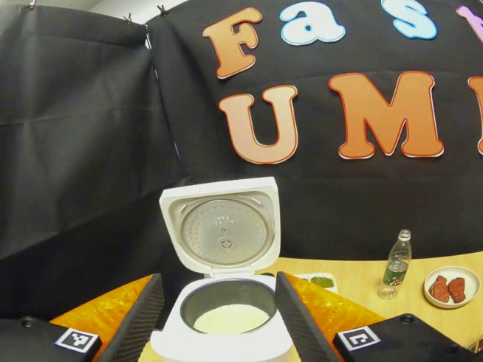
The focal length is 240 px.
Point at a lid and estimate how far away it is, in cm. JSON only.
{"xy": [220, 214], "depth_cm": 46.2}
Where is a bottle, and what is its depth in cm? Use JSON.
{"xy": [401, 252], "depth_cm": 39.5}
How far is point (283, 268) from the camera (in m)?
0.731
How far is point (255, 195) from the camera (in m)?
0.423
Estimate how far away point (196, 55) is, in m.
0.926
